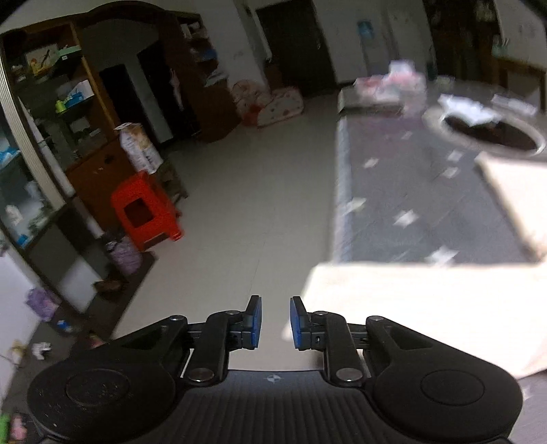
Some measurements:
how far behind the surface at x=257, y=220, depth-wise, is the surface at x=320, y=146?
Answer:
0.60 m
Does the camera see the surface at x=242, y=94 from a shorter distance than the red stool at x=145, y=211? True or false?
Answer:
false
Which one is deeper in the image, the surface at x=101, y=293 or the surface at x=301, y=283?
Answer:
the surface at x=101, y=293
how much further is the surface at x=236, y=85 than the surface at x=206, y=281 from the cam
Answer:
2.26 m
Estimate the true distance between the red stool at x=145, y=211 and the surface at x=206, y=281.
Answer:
0.72 m
